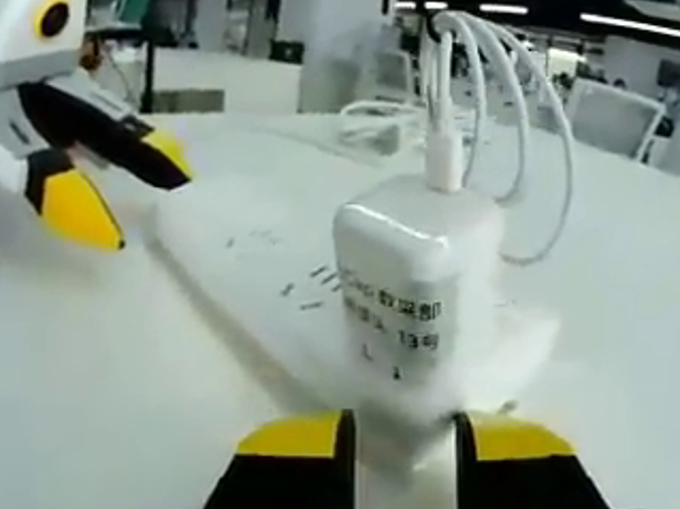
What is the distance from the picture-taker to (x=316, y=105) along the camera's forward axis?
4404mm

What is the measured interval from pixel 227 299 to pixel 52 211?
10.5 cm

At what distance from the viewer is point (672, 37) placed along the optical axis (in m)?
3.221

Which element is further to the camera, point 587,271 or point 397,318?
point 587,271

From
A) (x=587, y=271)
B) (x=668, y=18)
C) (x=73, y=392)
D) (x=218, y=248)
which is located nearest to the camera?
(x=73, y=392)

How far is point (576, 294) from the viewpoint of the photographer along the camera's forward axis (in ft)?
0.816

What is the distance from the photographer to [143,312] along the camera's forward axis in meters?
0.193

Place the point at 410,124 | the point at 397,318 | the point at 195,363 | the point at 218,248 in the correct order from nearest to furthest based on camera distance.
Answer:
the point at 397,318, the point at 195,363, the point at 218,248, the point at 410,124

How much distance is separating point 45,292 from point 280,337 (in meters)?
0.127

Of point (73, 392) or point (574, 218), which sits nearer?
point (73, 392)

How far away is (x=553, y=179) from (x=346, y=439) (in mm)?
537

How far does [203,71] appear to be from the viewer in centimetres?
195.0

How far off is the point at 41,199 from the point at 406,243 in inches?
7.53

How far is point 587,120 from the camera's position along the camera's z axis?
1.556 meters

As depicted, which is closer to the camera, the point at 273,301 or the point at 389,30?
the point at 273,301

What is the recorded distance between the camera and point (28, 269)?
20.5 cm

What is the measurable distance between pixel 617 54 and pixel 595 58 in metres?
0.255

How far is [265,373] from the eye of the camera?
16.9cm

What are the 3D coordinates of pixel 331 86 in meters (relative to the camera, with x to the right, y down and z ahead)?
(-0.117, -1.703, 4.373)

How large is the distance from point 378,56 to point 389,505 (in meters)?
3.663

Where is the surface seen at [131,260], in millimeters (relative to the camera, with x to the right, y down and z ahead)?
(-117, 5, 233)

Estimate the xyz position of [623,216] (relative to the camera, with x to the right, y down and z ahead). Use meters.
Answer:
(0.310, -0.038, 0.425)

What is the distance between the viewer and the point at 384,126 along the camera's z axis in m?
0.523
